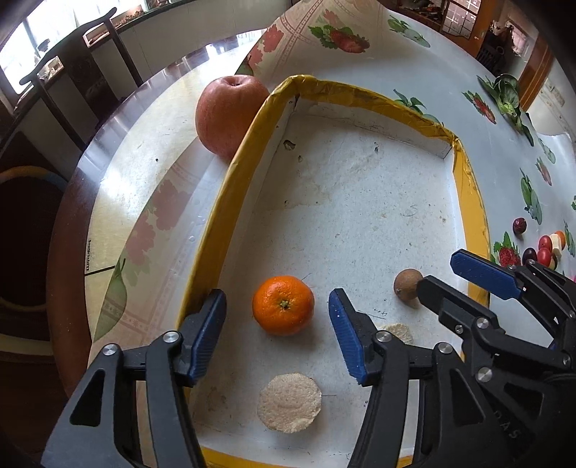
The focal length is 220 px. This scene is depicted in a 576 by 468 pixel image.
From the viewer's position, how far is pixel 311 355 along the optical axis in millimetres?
128

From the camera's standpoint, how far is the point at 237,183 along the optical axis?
0.428 ft

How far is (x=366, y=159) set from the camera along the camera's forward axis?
0.599 feet

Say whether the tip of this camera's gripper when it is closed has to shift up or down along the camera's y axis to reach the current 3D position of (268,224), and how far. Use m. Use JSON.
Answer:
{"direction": "up", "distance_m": 0.043}

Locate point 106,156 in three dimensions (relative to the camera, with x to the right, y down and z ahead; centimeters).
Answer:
(-26.8, -12.6, 25.6)

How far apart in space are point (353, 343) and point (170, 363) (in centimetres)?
6.9

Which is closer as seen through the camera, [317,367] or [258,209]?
[317,367]

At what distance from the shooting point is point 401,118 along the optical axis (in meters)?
0.172

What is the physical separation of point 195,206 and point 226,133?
0.210ft

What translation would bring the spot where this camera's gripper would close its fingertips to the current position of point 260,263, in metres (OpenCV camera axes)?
(-0.011, -0.016, 0.021)

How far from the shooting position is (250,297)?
0.143m

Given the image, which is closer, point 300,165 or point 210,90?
point 210,90

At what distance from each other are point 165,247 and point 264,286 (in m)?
0.082

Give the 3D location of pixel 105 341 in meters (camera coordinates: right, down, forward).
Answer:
(-0.099, 0.061, 0.089)

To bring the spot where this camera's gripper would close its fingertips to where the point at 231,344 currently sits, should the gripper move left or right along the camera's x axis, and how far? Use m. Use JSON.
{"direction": "left", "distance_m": 0.030}

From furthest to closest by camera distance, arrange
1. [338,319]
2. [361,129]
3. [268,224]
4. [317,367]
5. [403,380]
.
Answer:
[361,129], [268,224], [317,367], [338,319], [403,380]

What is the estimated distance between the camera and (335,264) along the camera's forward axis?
151 millimetres

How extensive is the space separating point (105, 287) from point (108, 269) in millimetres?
20

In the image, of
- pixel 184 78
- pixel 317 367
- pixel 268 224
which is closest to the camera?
pixel 317 367

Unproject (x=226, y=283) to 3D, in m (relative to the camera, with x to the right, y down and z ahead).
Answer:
(-0.033, 0.031, 0.143)

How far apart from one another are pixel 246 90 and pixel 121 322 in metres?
0.182

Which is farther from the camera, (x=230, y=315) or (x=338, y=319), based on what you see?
(x=230, y=315)

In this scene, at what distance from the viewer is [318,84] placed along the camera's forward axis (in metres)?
0.166

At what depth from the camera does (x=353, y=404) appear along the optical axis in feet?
0.369

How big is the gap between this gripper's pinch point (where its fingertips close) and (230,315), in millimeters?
36

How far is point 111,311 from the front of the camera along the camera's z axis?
9.8cm

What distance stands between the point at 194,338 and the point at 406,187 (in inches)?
7.79
